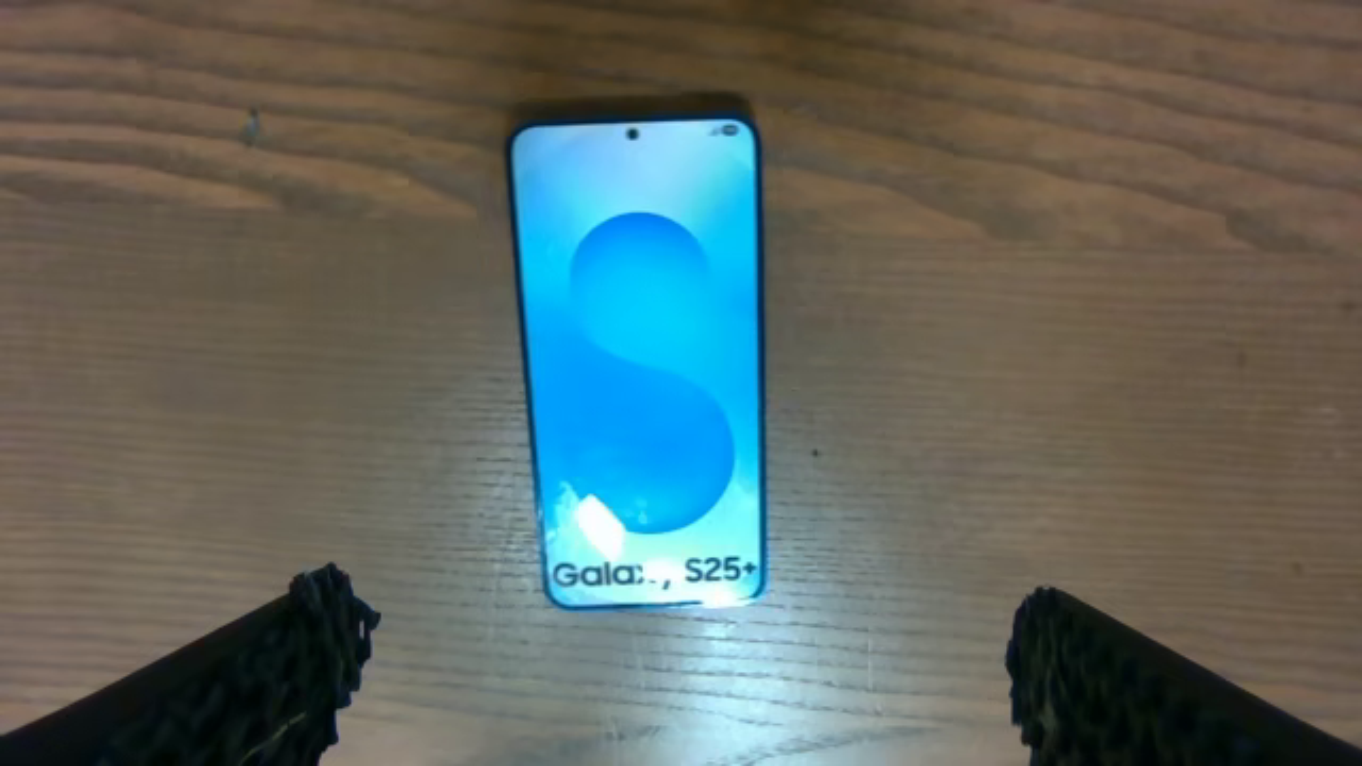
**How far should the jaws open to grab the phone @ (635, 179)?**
Roughly 74 millimeters.

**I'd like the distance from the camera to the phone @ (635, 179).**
The camera is 204 millimeters from the phone @ (635, 179).

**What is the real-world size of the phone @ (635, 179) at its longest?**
Around 162 millimeters, longest side.

